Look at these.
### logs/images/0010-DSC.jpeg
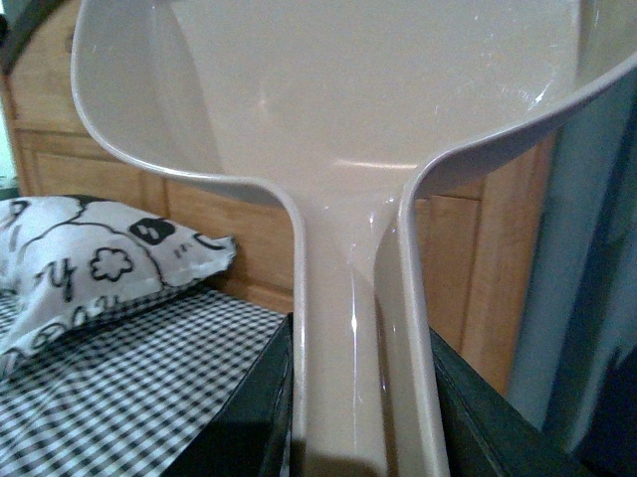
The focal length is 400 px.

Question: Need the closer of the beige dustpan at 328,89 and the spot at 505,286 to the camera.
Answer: the beige dustpan at 328,89

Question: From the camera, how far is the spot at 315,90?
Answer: 0.188m

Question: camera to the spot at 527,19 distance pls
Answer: 0.162m

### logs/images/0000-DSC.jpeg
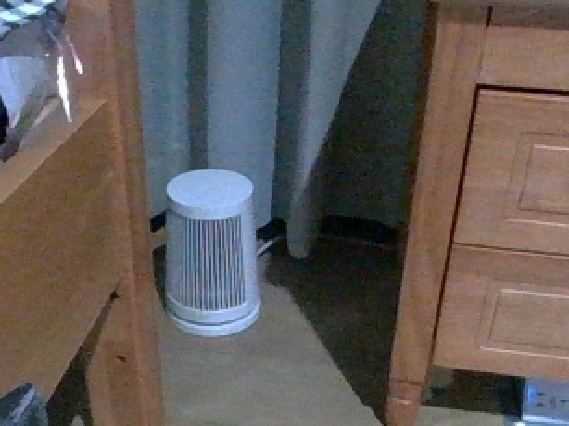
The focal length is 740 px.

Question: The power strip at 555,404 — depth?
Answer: 0.789m

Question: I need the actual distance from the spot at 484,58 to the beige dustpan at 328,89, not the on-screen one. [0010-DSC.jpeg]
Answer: 0.068m

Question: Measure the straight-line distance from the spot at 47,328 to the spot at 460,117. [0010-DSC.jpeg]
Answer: 0.548m

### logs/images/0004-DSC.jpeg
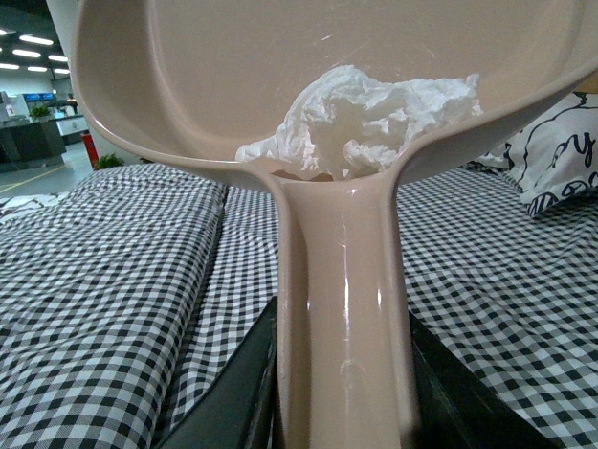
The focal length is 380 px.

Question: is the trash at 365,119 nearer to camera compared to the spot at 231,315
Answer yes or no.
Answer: yes

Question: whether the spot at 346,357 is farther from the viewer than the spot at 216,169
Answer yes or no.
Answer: no

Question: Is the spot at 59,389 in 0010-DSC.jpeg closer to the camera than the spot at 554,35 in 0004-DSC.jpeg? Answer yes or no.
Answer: no

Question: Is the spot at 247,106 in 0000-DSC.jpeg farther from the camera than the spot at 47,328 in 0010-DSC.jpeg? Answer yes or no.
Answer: yes

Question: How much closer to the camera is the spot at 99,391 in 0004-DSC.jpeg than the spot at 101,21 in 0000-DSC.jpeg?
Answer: 0.179m

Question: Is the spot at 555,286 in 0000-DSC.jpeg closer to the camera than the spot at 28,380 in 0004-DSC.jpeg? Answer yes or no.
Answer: no

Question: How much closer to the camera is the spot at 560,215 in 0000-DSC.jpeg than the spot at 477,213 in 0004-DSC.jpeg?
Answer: 0.183m

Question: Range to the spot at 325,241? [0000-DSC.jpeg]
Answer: 1.143m

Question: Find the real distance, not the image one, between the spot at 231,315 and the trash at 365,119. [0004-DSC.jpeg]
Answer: 0.493m

